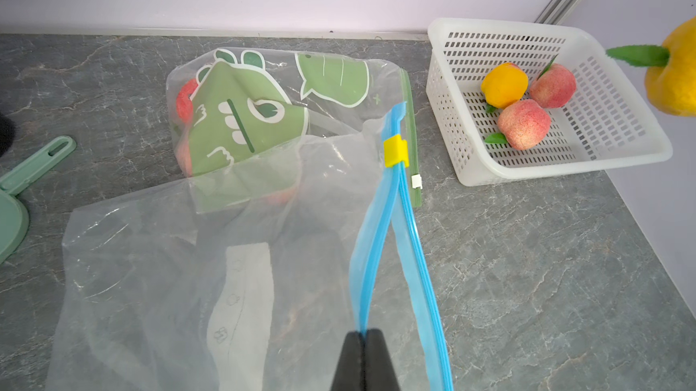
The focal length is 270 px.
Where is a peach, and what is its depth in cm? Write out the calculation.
Pixel: (523, 120)
Edge pixels: (513, 104), (537, 143)
Span in the image = sqrt((537 - 513)^2 + (143 - 104)^2) = 46 px
True span ≈ 7.1 cm
Distance from the camera = focal length * true span / span in the image = 270 * 7.1 / 46 = 41.7 cm
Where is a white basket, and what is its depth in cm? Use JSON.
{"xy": [606, 132], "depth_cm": 46.8}
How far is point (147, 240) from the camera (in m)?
0.309
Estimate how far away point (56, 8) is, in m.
0.409
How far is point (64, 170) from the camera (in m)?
0.324
